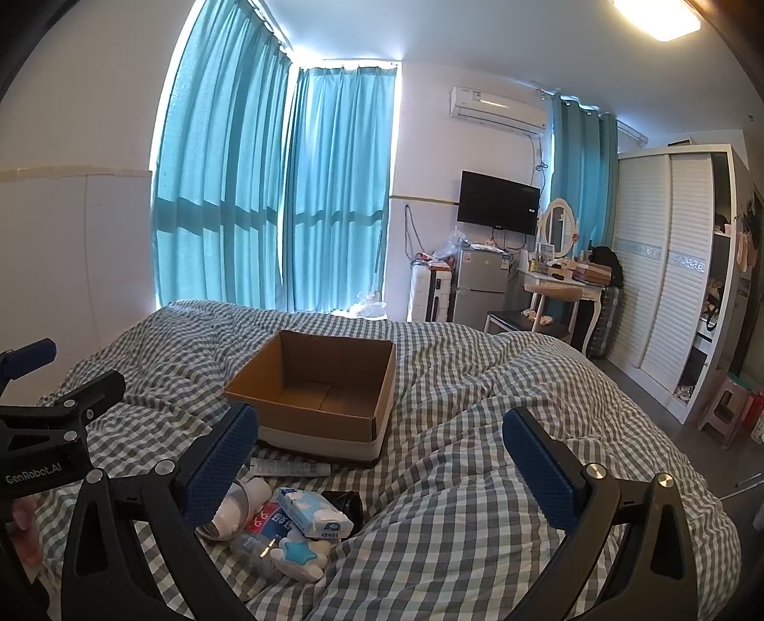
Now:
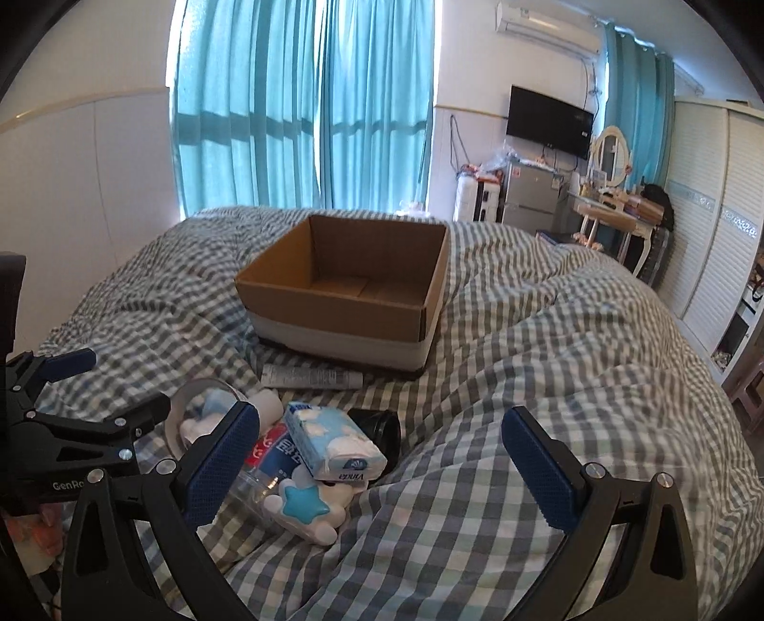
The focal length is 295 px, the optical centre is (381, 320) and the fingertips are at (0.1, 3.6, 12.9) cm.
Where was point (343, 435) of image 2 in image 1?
[322, 508]
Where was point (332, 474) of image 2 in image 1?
[317, 532]
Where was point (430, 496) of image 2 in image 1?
[382, 541]
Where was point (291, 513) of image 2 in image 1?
[291, 558]
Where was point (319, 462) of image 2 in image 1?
[308, 525]
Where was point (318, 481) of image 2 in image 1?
[308, 538]
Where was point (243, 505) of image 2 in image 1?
[249, 559]
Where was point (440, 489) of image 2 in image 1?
[387, 537]
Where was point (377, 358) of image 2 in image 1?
[340, 453]
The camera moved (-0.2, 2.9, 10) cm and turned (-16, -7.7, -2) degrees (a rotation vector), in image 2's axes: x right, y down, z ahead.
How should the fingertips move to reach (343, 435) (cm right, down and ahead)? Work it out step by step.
In image 1: (322, 508)
Lens distortion: too large to triangulate
Depth ≈ 18.4 cm
Right of the camera ≈ -2.5 cm
Down from the camera ≈ 7.6 cm
Offset = (right, down, depth) - fingertips = (-2.5, 7.6, 18.4) - (0.1, 3.6, 12.9) = (-2.6, 4.0, 5.5) cm
If I closed now, would that point be between the fingertips? no
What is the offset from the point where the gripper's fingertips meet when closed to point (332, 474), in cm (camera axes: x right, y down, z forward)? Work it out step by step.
In image 1: (317, 532)
Lens distortion: too large to triangulate
Depth ≈ 16.3 cm
Right of the camera ≈ -3.0 cm
Down from the camera ≈ 9.5 cm
Offset = (right, down, depth) - fingertips = (-3.0, 9.5, 16.3) - (0.1, 3.6, 12.9) = (-3.1, 5.9, 3.4) cm
If I closed now, would that point be between the fingertips? no
